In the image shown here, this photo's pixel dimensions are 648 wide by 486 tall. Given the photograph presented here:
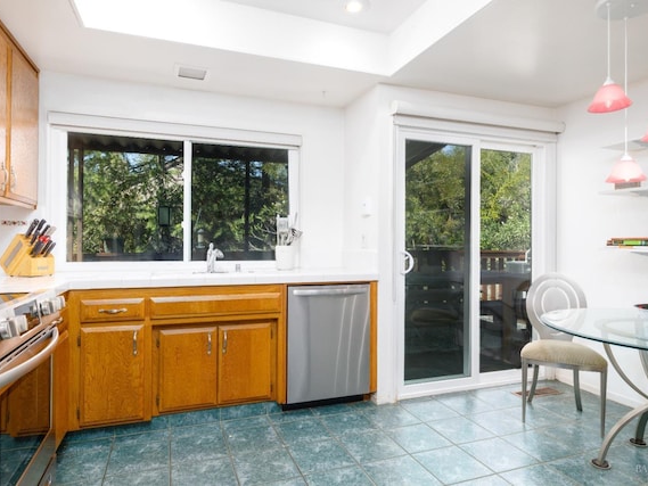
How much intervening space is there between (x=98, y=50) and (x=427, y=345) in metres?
3.01

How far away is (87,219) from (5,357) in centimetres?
191

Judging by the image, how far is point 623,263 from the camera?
9.89 feet

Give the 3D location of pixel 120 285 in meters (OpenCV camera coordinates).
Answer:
(-1.18, 0.24, 2.37)

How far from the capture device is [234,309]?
2.62 metres

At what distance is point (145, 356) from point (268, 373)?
779 mm

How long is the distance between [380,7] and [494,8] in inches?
29.1

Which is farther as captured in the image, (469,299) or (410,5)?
(469,299)

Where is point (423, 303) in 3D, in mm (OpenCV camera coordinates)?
(758, 463, 3210)

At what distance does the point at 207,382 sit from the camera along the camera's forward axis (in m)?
2.58

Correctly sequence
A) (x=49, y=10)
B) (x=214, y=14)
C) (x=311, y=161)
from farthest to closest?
(x=311, y=161), (x=214, y=14), (x=49, y=10)

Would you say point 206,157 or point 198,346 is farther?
point 206,157

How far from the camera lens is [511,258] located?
3.51 metres

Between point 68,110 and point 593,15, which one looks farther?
point 68,110

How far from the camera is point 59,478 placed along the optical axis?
192 centimetres

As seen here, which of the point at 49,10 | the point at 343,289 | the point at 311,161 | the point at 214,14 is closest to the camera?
the point at 49,10

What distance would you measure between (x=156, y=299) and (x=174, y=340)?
279 mm

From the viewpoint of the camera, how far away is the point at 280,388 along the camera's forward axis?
273 centimetres

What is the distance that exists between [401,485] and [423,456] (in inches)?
12.3

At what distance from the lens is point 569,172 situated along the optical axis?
3.43 m

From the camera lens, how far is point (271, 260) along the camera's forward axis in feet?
11.2

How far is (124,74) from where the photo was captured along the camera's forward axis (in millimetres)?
2782

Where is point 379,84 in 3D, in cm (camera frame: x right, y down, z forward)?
(39, -112, 296)
